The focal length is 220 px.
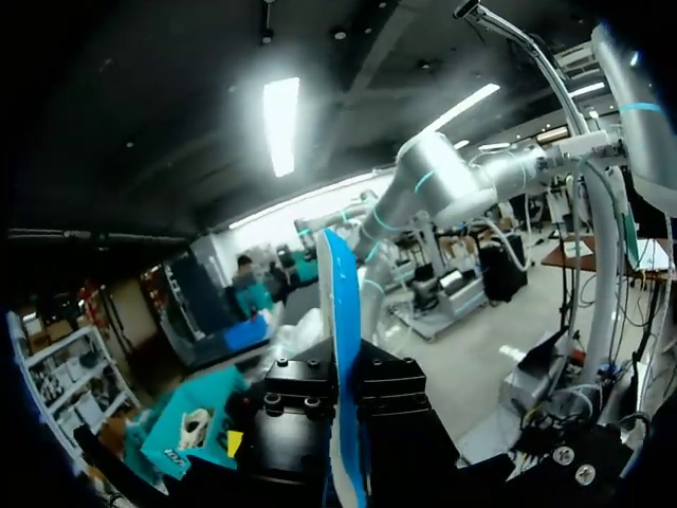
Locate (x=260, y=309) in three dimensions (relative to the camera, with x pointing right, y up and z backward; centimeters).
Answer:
(-77.5, -46.2, -194.1)

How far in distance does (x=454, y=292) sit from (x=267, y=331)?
61.46 inches

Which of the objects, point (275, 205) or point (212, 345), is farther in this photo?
point (275, 205)

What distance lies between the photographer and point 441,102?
9.574 ft

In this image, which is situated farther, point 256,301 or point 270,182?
point 270,182

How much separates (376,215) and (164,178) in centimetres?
355.0

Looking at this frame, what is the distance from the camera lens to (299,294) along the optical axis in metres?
2.182

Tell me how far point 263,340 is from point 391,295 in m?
2.079

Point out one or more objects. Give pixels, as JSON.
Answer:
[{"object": "insole", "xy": [344, 319]}]

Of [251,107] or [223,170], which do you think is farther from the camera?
[223,170]

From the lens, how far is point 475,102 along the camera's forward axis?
2435 mm

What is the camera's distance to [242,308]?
1921 millimetres

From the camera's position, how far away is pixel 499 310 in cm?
162.9

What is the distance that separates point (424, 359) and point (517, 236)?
138.2 centimetres

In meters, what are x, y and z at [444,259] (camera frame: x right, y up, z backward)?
(0.974, -0.001, -2.024)

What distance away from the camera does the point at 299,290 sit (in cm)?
240.9

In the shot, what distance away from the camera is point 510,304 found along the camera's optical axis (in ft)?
5.330

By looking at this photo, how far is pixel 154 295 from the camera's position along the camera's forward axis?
3.054m
